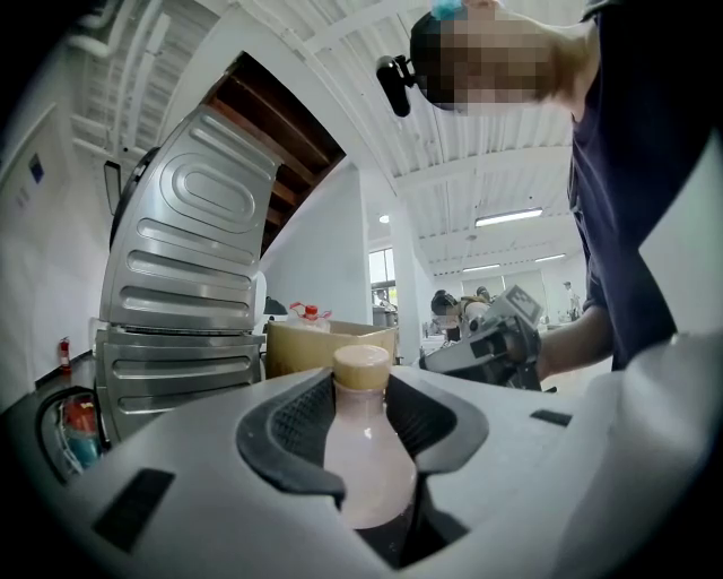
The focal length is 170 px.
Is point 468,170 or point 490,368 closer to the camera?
point 490,368

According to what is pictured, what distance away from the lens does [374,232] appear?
3185 mm

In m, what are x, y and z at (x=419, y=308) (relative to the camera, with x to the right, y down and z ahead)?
(0.688, 0.234, 1.960)

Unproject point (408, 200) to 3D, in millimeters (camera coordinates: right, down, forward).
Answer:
(719, -1364, 2420)

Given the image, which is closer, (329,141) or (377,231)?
(329,141)

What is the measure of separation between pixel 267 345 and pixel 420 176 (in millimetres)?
2302

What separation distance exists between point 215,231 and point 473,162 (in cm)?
242.0

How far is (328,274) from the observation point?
1457 millimetres

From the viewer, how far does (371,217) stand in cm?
272.8

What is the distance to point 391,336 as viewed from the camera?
37.09 inches

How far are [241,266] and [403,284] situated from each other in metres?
1.771

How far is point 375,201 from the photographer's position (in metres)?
2.056

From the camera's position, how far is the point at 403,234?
2.129 meters

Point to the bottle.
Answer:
[364,452]

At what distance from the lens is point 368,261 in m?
1.387

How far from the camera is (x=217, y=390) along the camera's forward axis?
37.9 centimetres

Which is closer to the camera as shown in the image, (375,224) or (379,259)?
(375,224)

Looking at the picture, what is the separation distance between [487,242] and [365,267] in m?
4.389
